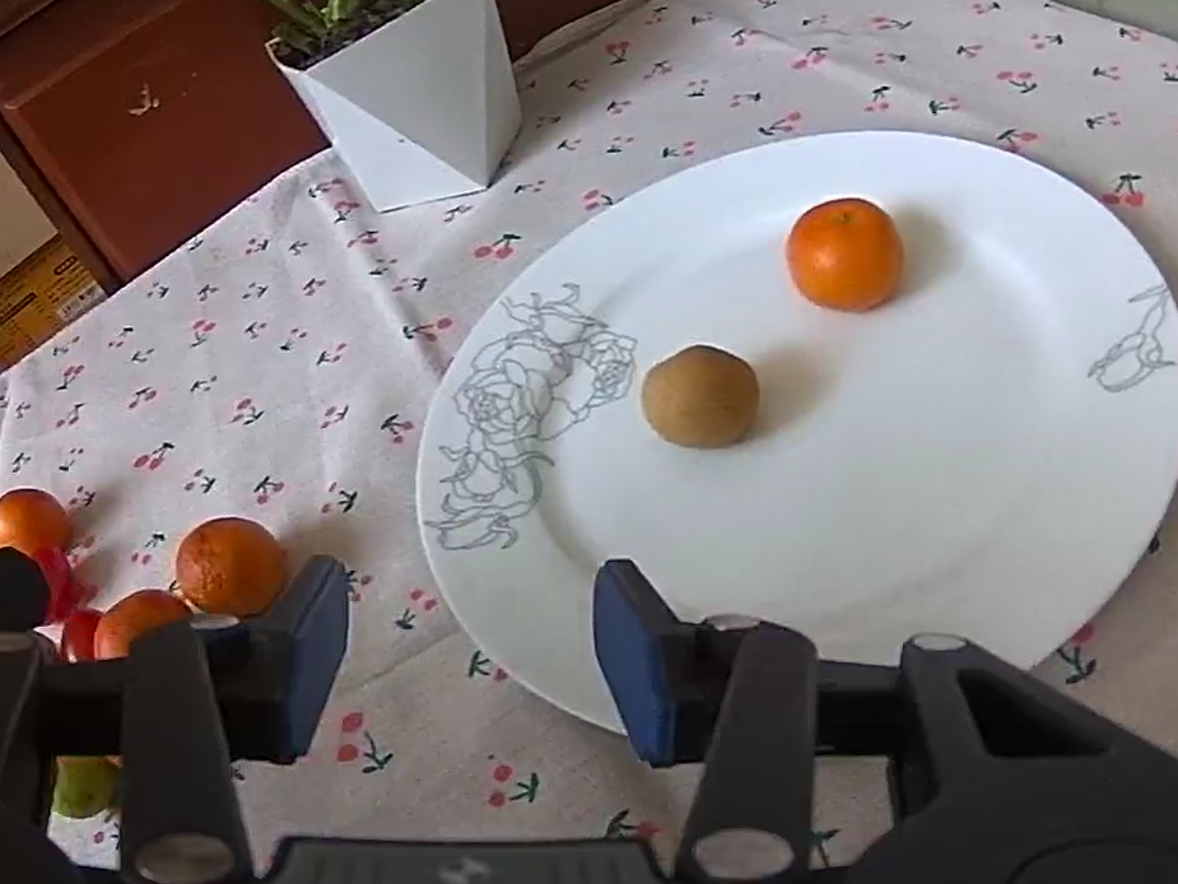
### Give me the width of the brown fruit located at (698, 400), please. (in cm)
3.0 centimetres

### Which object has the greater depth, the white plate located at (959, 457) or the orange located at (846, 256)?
the orange

